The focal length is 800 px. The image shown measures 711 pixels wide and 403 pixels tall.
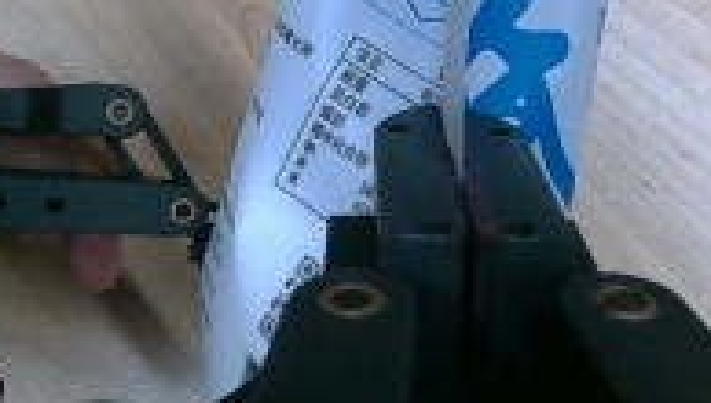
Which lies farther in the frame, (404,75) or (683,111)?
(683,111)

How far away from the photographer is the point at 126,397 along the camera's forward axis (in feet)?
0.83

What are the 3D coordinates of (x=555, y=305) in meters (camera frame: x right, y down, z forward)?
(0.019, 0.010, 0.077)

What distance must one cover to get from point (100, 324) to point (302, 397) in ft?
0.68

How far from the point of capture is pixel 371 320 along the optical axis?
0.236 ft

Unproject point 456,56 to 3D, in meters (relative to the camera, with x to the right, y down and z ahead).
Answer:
(0.014, -0.021, 0.111)

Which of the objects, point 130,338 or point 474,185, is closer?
point 474,185

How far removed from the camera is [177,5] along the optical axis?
257 mm

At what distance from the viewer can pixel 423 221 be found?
85 millimetres

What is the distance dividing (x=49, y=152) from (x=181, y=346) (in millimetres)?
109

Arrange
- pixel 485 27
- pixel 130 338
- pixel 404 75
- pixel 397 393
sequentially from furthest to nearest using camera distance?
pixel 130 338 > pixel 404 75 > pixel 485 27 > pixel 397 393

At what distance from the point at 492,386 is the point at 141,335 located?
18.8cm

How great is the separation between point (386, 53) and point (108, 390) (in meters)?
0.16

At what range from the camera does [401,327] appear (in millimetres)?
71

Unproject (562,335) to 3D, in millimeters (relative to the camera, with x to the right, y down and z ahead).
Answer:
(19, 12, 75)

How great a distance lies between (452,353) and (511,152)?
2.9cm

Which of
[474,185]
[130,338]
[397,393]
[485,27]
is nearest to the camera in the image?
[397,393]

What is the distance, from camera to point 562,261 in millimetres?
81

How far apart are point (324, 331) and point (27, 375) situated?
0.21m

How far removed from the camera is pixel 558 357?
0.08 m

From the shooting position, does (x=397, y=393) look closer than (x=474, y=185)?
Yes

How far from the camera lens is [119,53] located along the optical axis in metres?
0.26

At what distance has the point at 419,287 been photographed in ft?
0.27
